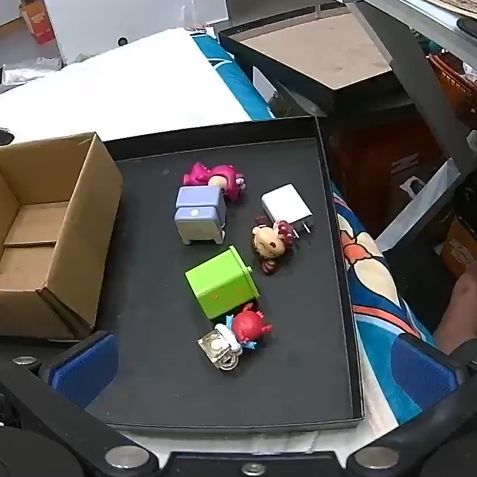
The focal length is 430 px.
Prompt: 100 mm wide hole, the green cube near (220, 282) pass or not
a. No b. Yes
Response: b.

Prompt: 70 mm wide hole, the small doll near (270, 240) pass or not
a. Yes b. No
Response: a.

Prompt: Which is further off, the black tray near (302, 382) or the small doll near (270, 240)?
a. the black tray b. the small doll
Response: b.

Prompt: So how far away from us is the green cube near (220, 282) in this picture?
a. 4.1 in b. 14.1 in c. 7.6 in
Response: b.

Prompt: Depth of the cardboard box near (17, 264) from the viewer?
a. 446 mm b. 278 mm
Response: a.

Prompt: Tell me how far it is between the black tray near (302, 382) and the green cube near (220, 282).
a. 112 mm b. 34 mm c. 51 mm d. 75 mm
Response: a.

